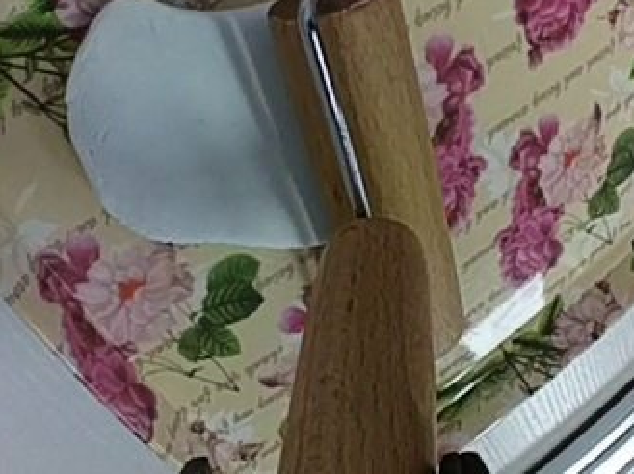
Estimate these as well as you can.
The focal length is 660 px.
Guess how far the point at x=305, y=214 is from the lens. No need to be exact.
~16 centimetres
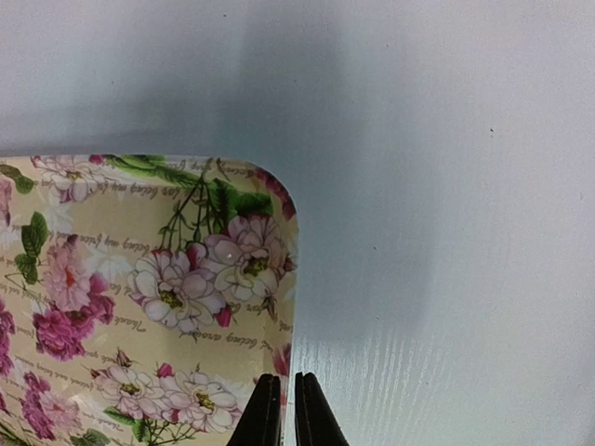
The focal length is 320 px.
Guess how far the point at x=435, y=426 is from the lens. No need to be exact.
~12 centimetres
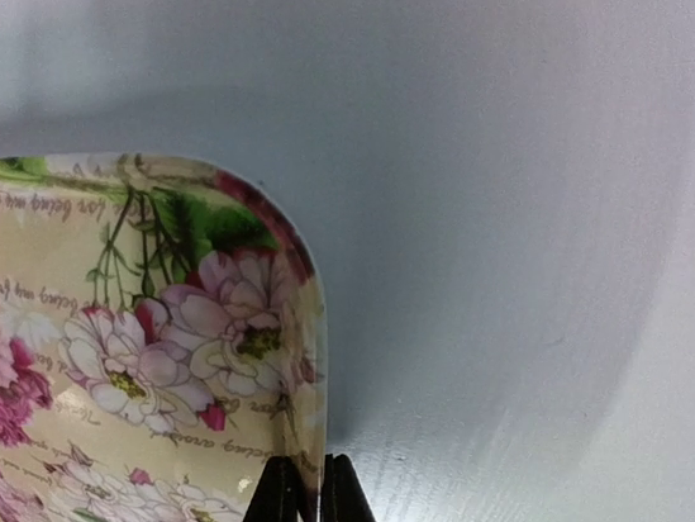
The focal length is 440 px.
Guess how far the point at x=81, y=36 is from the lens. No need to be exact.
~7 centimetres
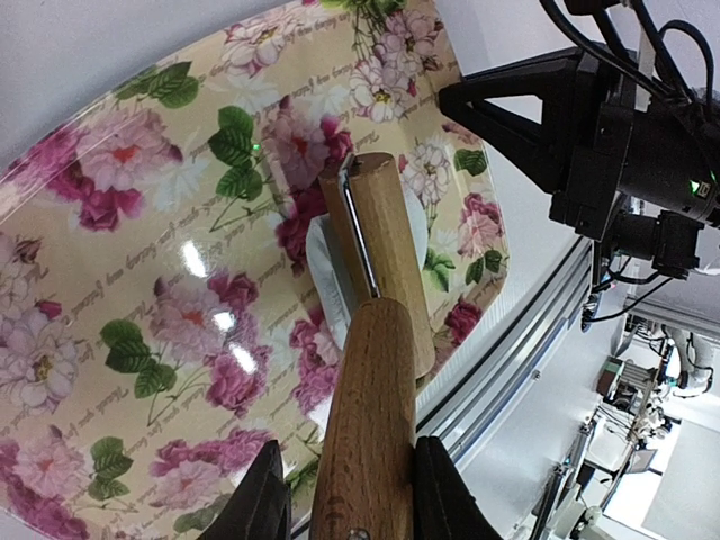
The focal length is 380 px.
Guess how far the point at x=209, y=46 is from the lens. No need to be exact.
~12 centimetres
